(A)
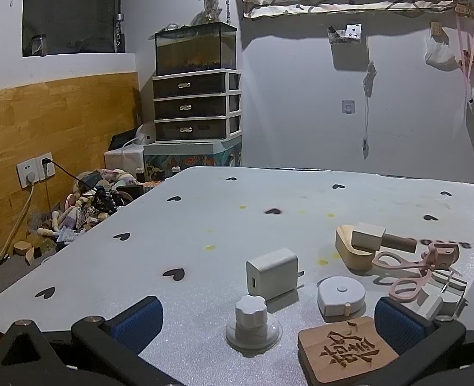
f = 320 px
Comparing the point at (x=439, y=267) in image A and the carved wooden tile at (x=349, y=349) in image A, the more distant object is the point at (x=439, y=267) in image A.
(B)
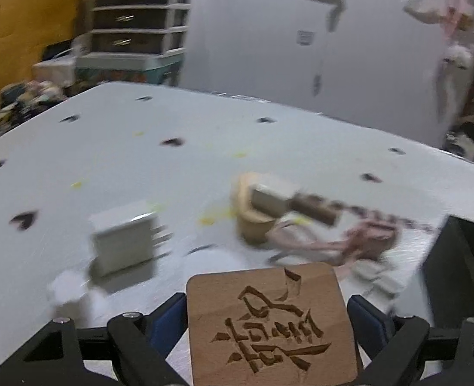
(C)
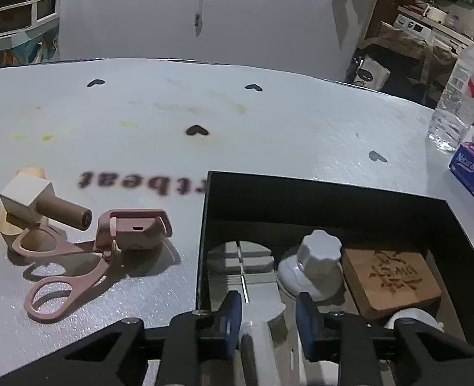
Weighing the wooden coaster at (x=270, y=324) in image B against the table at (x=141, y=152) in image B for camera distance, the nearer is the wooden coaster.
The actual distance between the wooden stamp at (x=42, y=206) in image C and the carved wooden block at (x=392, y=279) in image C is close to 274mm.
